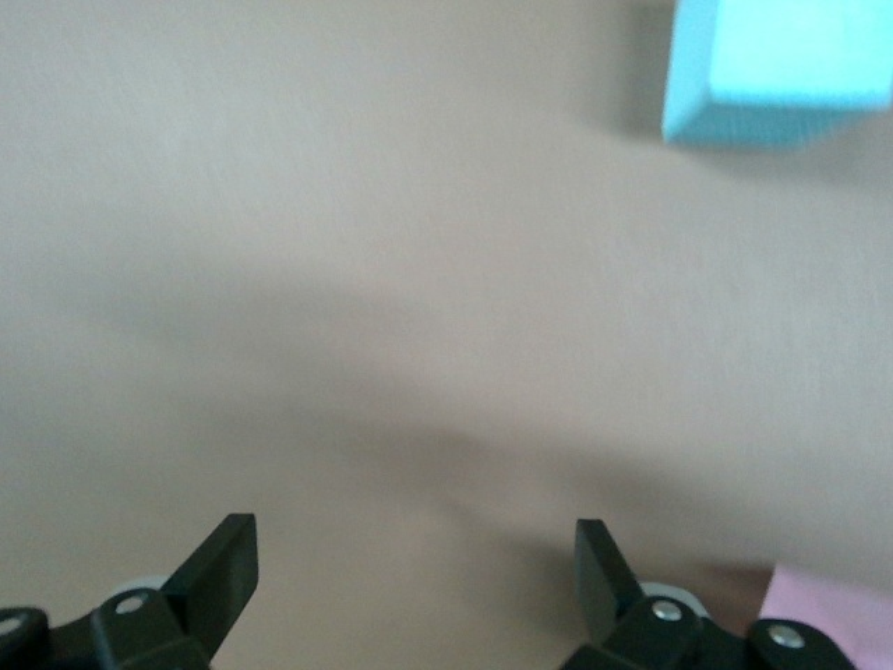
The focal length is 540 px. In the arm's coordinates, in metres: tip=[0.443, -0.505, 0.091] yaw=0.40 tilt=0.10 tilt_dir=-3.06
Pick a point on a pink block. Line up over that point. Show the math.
Pink block: pixel (833, 614)
Spot straight below the gripper: (450, 456)
Gap right in the image ≈ 0.178 m
Gap up in the image ≈ -0.074 m
Image right, in the arm's axes = (cos(yaw), sin(yaw)) = (cos(0.40), sin(0.40)) = (0.921, 0.389)
Image up, in the arm's axes = (-sin(yaw), cos(yaw)) = (-0.389, 0.921)
Move = gap right × image right + gap up × image up = 0.178 × (0.921, 0.389) + (-0.074) × (-0.389, 0.921) = (0.193, 0.001) m
Goal = tip + move = (0.443, -0.505) + (0.193, 0.001) = (0.636, -0.504) m
Length of the move = √(0.193² + 0.001²) = 0.193 m
Lined up already (within 0.02 m)? 0.193 ≥ 0.02, so no
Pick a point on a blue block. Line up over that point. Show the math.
Blue block: pixel (777, 77)
Spot straight below the gripper: (450, 456)
Gap right in the image ≈ 0.123 m
Gap up in the image ≈ 0.151 m
Image right, in the arm's axes = (cos(yaw), sin(yaw)) = (cos(0.40), sin(0.40)) = (0.921, 0.389)
Image up, in the arm's axes = (-sin(yaw), cos(yaw)) = (-0.389, 0.921)
Move = gap right × image right + gap up × image up = 0.123 × (0.921, 0.389) + 0.151 × (-0.389, 0.921) = (0.055, 0.187) m
Goal = tip + move = (0.443, -0.505) + (0.055, 0.187) = (0.498, -0.318) m
Length of the move = √(0.055² + 0.187²) = 0.195 m
Lined up already (within 0.02 m)? 0.195 ≥ 0.02, so no
